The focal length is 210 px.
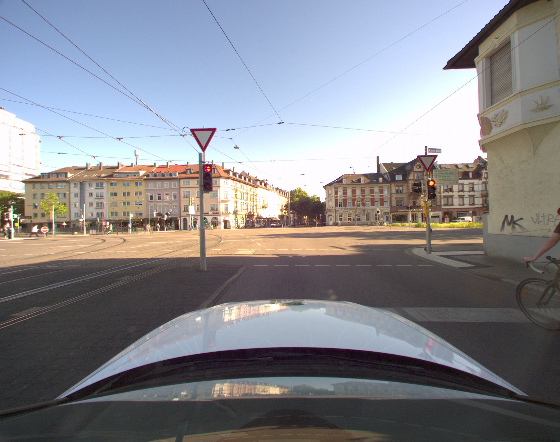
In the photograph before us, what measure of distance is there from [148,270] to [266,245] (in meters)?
6.89

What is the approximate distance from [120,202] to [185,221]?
61.1 ft

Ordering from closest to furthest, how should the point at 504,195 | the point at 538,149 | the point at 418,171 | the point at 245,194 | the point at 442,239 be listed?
the point at 538,149 < the point at 504,195 < the point at 442,239 < the point at 418,171 < the point at 245,194

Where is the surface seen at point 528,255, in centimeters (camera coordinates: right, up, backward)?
(342, -49, -293)

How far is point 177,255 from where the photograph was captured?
30.4 ft

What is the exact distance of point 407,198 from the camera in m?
57.1

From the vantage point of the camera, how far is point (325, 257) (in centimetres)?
860

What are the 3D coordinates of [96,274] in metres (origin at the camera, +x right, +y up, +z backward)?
(-5.26, -1.52, -5.87)

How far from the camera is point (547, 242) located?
2753mm

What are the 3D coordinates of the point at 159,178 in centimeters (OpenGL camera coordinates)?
(-3417, 1134, -5770)

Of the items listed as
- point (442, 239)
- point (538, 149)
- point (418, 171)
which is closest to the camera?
point (538, 149)

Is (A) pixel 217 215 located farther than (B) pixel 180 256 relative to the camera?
Yes

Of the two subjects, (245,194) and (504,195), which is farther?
(245,194)

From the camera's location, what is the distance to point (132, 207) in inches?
2300

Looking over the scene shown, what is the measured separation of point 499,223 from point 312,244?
26.7 ft

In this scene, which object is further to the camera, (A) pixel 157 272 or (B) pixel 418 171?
(B) pixel 418 171

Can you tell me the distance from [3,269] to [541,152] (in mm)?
17156

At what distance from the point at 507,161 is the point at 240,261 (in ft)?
31.5

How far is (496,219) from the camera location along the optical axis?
732 centimetres

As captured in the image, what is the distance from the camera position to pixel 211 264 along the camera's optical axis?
7.18m

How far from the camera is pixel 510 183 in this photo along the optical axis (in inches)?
268

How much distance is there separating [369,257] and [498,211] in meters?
4.50

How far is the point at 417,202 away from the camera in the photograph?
56.6 meters
